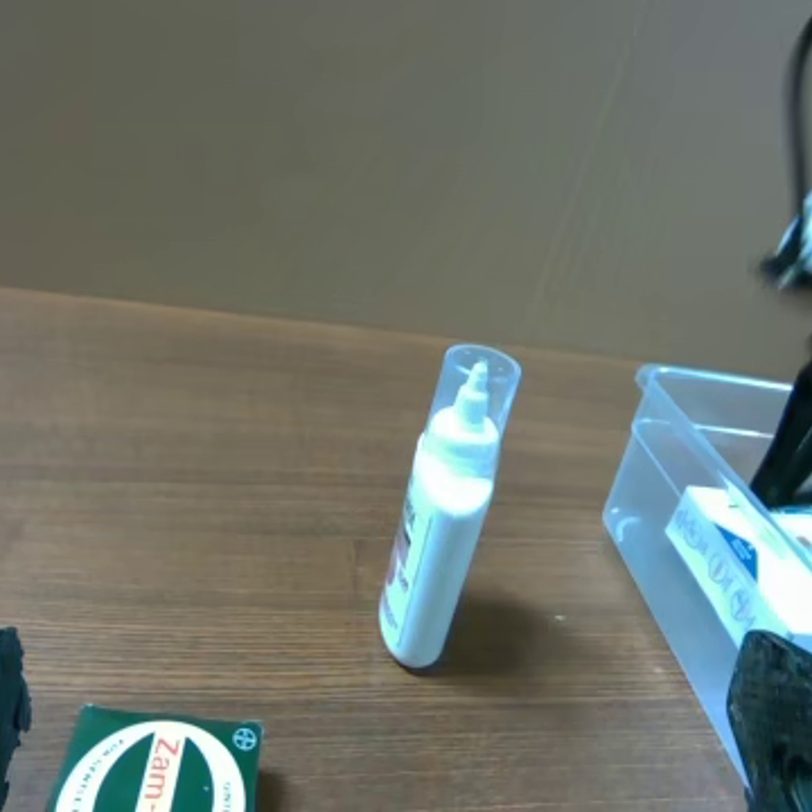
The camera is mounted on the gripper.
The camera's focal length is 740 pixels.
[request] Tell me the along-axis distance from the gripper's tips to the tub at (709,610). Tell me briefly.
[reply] 0.179 meters forward.
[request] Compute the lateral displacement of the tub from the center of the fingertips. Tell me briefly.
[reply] Should be 0.144 meters right.
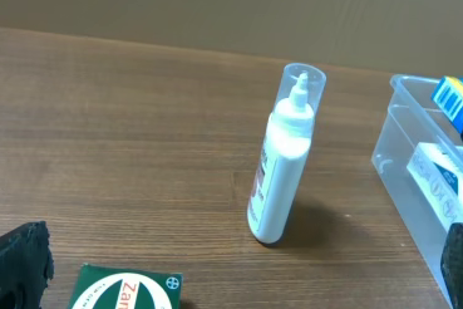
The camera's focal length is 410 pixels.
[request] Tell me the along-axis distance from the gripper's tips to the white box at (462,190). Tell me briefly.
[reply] 0.167 meters forward.
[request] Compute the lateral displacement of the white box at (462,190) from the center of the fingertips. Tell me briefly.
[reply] Should be 0.157 meters right.
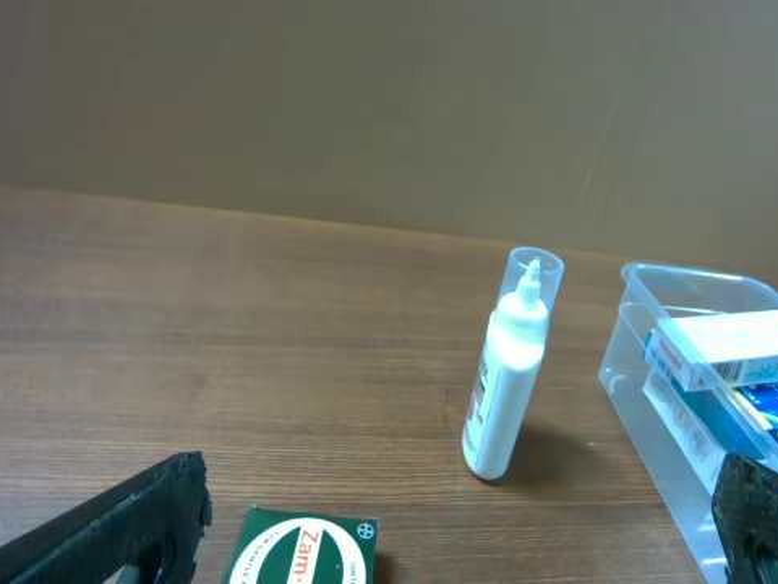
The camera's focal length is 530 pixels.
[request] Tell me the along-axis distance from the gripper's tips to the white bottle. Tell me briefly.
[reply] 0.157 meters forward.
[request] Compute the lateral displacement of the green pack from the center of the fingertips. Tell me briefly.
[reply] Should be 0.069 meters left.
